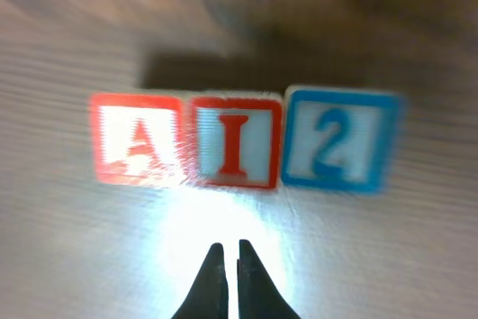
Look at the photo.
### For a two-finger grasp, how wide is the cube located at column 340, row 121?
1in

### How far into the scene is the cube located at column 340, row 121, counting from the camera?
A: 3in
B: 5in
A

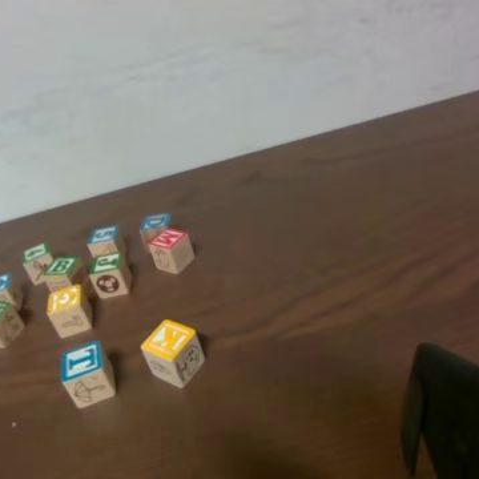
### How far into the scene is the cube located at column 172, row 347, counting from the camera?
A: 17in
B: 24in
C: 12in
C

